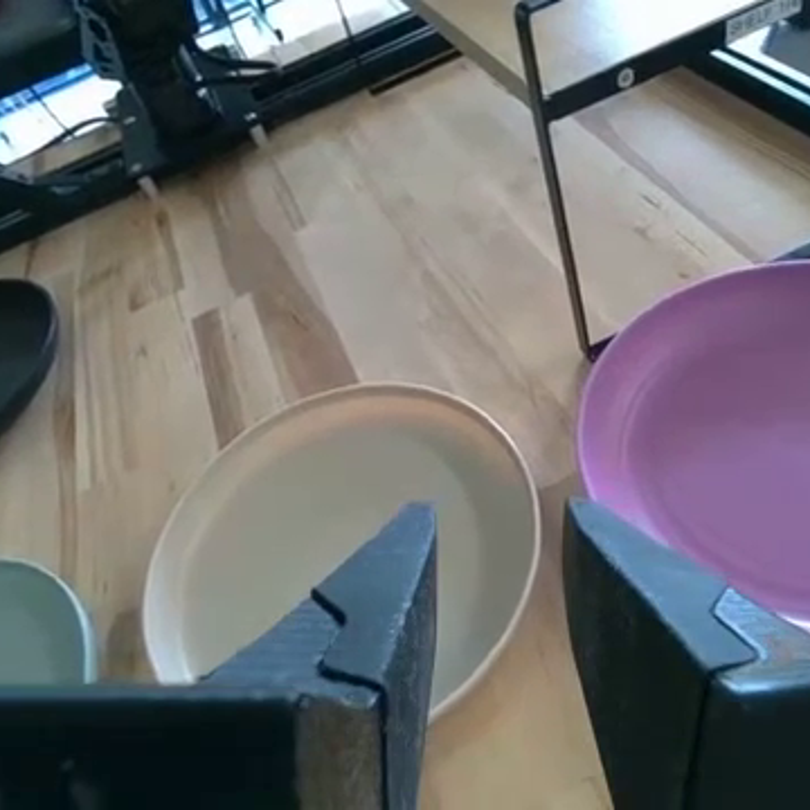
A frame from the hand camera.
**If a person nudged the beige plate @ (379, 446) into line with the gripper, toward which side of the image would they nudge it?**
right

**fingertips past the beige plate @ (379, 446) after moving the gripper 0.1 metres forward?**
no

